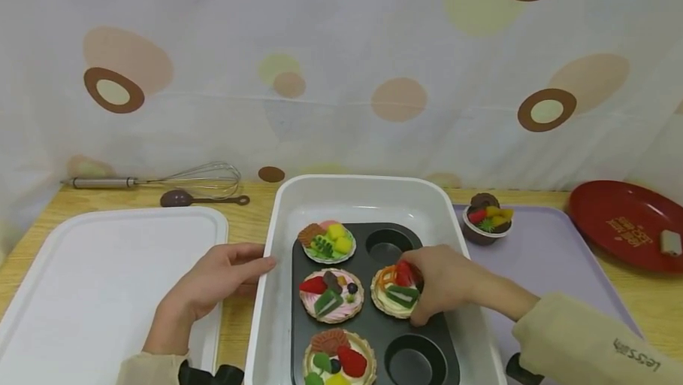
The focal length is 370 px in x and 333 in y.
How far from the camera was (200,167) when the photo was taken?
594mm

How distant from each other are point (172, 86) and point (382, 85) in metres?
0.272

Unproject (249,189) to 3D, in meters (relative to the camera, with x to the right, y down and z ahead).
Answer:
(-0.155, -0.005, 0.624)

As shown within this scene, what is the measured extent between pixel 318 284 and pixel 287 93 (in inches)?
10.82

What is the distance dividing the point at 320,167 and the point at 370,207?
0.111 metres

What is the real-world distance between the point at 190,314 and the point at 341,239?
20.0 cm

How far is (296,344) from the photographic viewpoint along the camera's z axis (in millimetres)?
411

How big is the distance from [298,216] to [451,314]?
0.258 m

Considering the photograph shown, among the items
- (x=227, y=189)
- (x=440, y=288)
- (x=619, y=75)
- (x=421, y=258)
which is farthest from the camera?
(x=227, y=189)

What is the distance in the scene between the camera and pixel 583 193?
599mm

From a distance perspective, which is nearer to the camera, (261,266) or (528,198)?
(261,266)

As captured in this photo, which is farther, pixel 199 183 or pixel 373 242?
pixel 199 183

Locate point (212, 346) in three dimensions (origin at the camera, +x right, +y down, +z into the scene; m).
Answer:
(-0.148, 0.195, 0.428)

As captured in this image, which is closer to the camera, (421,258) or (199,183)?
(421,258)

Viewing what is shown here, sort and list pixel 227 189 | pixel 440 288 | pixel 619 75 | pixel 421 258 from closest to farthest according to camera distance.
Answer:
pixel 440 288 → pixel 421 258 → pixel 619 75 → pixel 227 189

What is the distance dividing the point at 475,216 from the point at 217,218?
377mm

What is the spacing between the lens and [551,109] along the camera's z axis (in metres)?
0.517

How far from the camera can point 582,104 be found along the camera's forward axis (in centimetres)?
50.9

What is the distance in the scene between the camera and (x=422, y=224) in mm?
558

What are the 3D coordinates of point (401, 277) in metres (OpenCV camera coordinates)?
(0.070, 0.111, 0.439)

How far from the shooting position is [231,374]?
1.189 ft

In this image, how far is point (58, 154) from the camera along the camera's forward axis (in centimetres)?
55.0

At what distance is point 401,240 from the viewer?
523 millimetres
